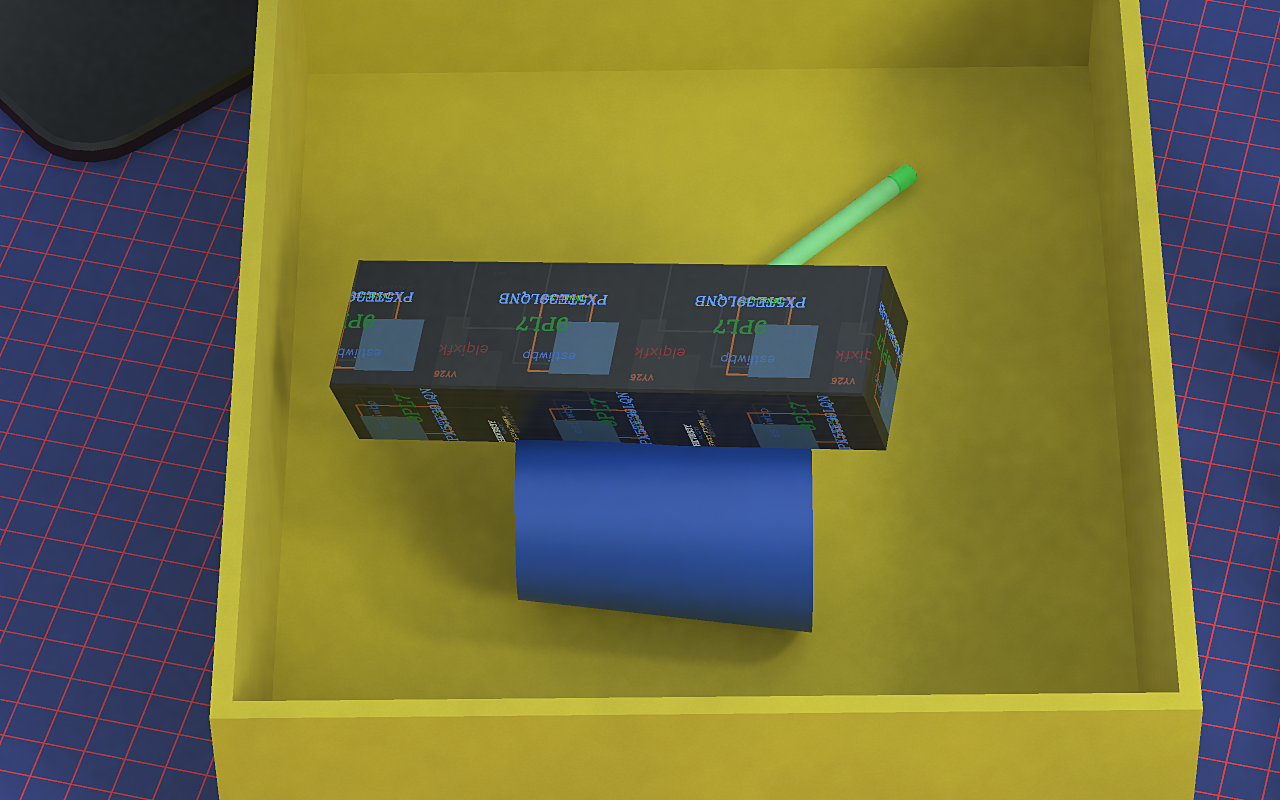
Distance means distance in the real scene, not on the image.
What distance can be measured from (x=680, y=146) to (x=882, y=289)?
0.779 ft

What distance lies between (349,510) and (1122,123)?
0.29 m

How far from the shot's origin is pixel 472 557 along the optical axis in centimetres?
179.6

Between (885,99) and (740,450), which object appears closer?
(740,450)

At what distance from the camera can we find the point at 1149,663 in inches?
67.31

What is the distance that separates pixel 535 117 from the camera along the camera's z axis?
1.93 metres

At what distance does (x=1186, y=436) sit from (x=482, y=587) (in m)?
0.25

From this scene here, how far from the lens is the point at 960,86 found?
194.2 centimetres

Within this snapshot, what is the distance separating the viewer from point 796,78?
1.95m

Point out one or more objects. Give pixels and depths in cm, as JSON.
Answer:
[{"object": "pen", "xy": [848, 217], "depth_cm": 188.9}, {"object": "cup", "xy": [667, 530], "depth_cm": 172.2}]

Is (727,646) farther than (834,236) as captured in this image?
No

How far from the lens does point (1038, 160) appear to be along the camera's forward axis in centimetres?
191.6

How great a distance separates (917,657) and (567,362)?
0.16 metres

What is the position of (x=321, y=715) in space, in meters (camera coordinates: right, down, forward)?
(-0.096, 0.095, 1.602)

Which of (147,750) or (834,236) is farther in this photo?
(834,236)

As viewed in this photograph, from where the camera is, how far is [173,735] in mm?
1750

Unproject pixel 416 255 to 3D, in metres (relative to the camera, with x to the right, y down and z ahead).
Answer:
(-0.080, -0.052, 1.889)

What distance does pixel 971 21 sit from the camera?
1.93 meters
